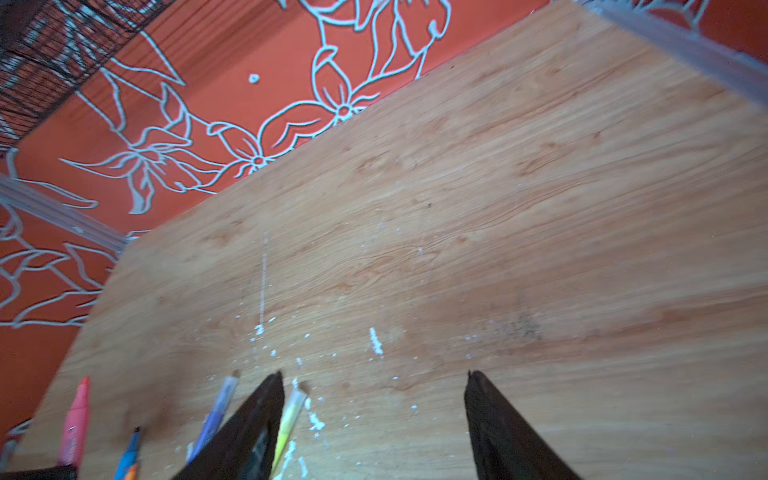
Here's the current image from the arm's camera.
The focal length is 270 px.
(1) pointing at the blue pen at (132, 452): required horizontal and vertical move
I need it in cm.
Solution: left 30 cm, down 30 cm
(2) Tell me the along-axis distance from the gripper's tips to the blue pen at (132, 452). I need it in cm.
Solution: 13 cm
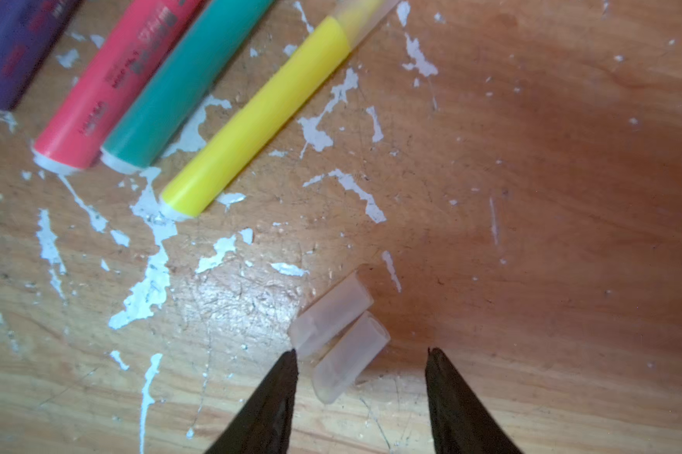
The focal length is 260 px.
(3) pointing at the yellow pen at (199, 182): required horizontal and vertical move
I need it in cm.
Solution: left 6 cm, up 5 cm
(4) Tell me the along-axis distance from the gripper's tips to the yellow pen at (199, 182). I need it in cm.
Solution: 4 cm
